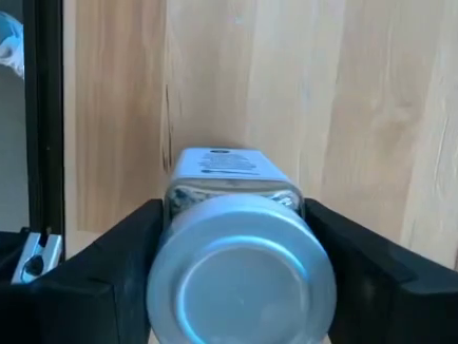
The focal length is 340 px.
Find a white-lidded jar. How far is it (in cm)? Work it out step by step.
Pixel: (243, 286)
Endpoints: (161, 245), (320, 245)
Size in the image = 320 - 161 = 159 px
Actual size ≈ 3.4 cm
Depth = focal length * actual size / size in the image = 340 * 3.4 / 159 = 7.3 cm
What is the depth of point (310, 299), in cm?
7.4
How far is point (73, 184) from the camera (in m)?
0.190
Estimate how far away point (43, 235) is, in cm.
19.7
